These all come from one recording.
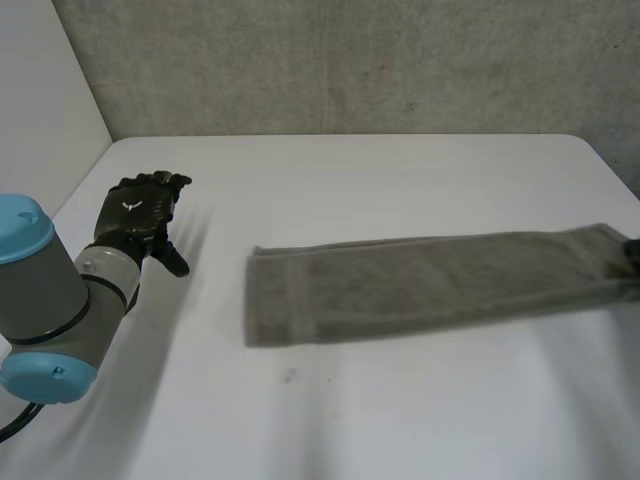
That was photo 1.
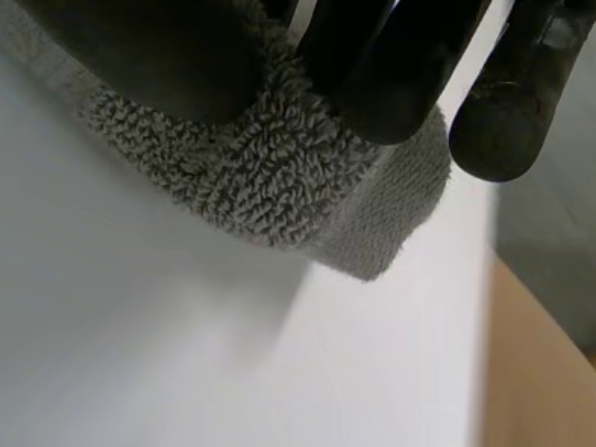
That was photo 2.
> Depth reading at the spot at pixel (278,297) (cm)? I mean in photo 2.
21.4 cm
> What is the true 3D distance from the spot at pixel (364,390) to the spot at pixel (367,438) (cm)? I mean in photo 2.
1.8 cm
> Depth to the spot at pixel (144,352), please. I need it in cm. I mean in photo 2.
17.3 cm
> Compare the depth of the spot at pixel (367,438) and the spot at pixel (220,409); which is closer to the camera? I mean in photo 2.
the spot at pixel (220,409)
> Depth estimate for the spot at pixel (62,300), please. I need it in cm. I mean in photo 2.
15.8 cm
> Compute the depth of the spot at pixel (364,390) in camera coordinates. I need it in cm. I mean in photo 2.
23.8 cm
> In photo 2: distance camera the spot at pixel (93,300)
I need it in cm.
16.4 cm
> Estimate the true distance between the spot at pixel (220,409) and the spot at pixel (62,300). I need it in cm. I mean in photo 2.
6.1 cm
